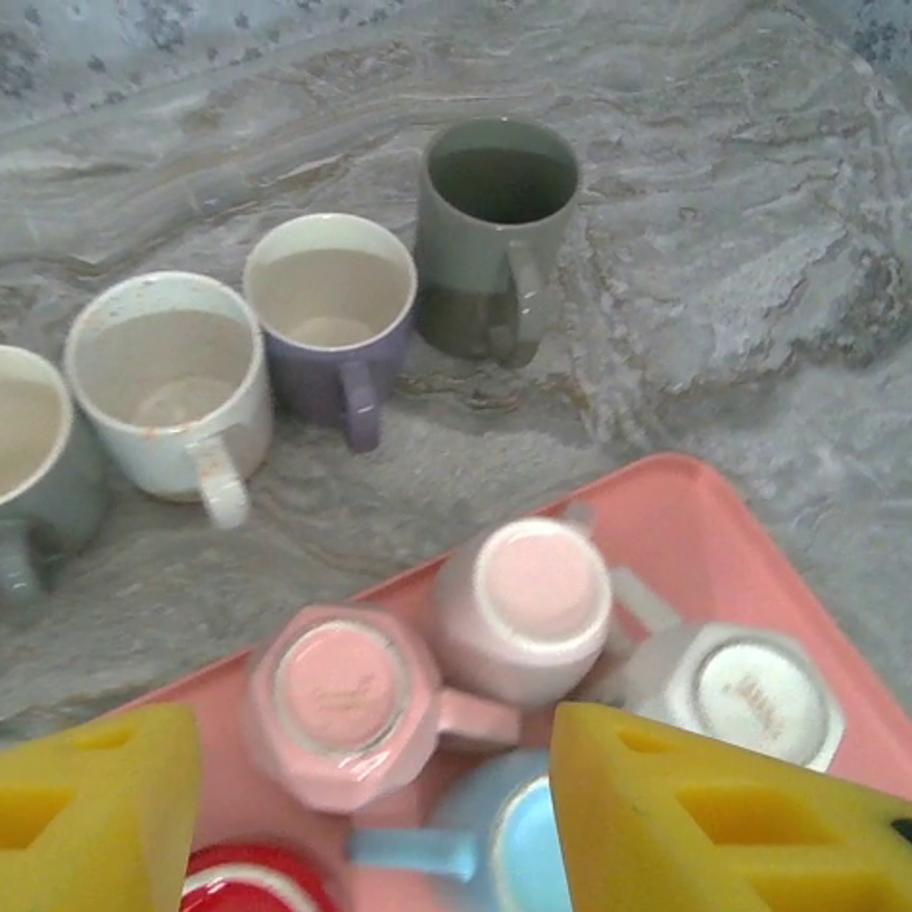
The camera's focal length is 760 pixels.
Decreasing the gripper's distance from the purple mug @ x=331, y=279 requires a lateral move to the left.
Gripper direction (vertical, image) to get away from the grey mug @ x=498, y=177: down.
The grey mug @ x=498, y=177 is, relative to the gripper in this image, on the right.
